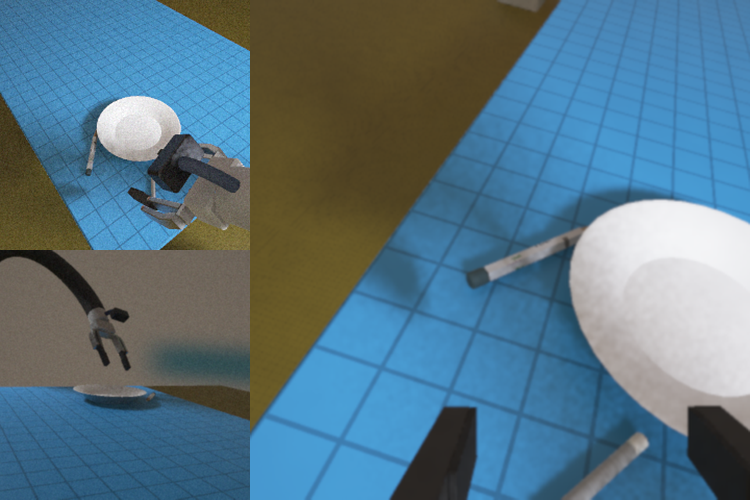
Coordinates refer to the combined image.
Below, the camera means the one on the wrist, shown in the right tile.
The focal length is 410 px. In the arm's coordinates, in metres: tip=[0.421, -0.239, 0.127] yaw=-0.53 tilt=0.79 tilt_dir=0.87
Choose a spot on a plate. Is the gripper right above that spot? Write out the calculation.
Plate: at (720, 325)
Going straight down, the gripper lands at: (542, 482)
Error right in the picture ~ 0.117 m
Error up in the picture ~ 0.092 m
Picture right, in the arm's axes = (cos(yaw), sin(yaw)) = (cos(-0.53), sin(-0.53)) = (0.863, -0.506)
Picture up, in the arm's axes = (-sin(yaw), cos(yaw)) = (0.506, 0.863)
Move = error right * picture right + error up * picture up = 0.117 * (0.863, -0.506) + 0.092 * (0.506, 0.863) = (0.148, 0.020) m
Target = tip + move = (0.421, -0.239) + (0.148, 0.020) = (0.569, -0.219) m
Distance to move = sqrt(0.148**2 + 0.020**2) = 0.149 m
Lined up (within 0.02 m)? 0.149 >= 0.02, so no
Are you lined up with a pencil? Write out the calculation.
Pencil: at (522, 259)
Going straight down, the gripper lands at: (542, 482)
Error right in the picture ~ -0.012 m
Error up in the picture ~ 0.125 m
Picture right, in the arm's axes = (cos(yaw), sin(yaw)) = (cos(-0.53), sin(-0.53)) = (0.863, -0.506)
Picture up, in the arm's axes = (-sin(yaw), cos(yaw)) = (0.506, 0.863)
Move = error right * picture right + error up * picture up = -0.012 * (0.863, -0.506) + 0.125 * (0.506, 0.863) = (0.053, 0.114) m
Target = tip + move = (0.421, -0.239) + (0.053, 0.114) = (0.474, -0.125) m
Distance to move = sqrt(0.053**2 + 0.114**2) = 0.126 m
Lined up (within 0.02 m)? 0.126 >= 0.02, so no
